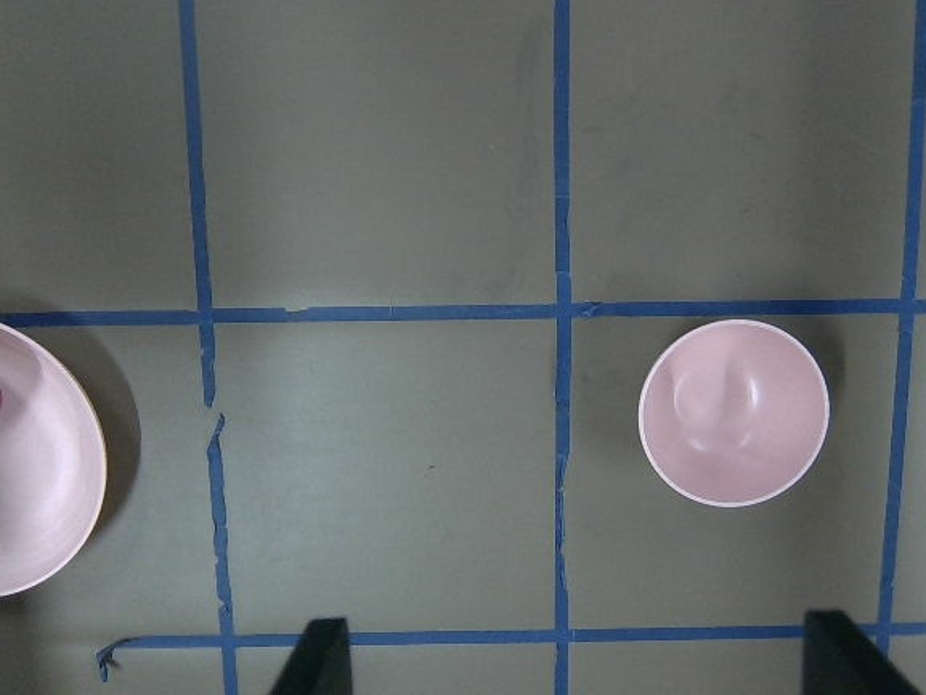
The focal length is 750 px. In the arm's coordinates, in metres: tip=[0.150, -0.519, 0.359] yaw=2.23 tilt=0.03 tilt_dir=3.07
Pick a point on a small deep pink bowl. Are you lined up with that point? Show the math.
Small deep pink bowl: pixel (732, 405)
Going straight down, the gripper lands at: (529, 402)
Offset right in the picture ≈ 0.141 m
Offset up in the picture ≈ -0.004 m
Picture right, in the arm's axes = (cos(yaw), sin(yaw)) = (cos(2.23), sin(2.23)) = (-0.612, 0.790)
Picture up, in the arm's axes = (-sin(yaw), cos(yaw)) = (-0.790, -0.612)
Move = offset right * picture right + offset up * picture up = 0.141 * (-0.612, 0.790) + (-0.004) * (-0.790, -0.612) = (-0.083, 0.114) m
Goal = tip + move = (0.150, -0.519) + (-0.083, 0.114) = (0.067, -0.405) m
Length of the move = sqrt((-0.083)^2 + 0.114^2) = 0.141 m
Lined up (within 0.02 m)? 0.141 >= 0.02, so no
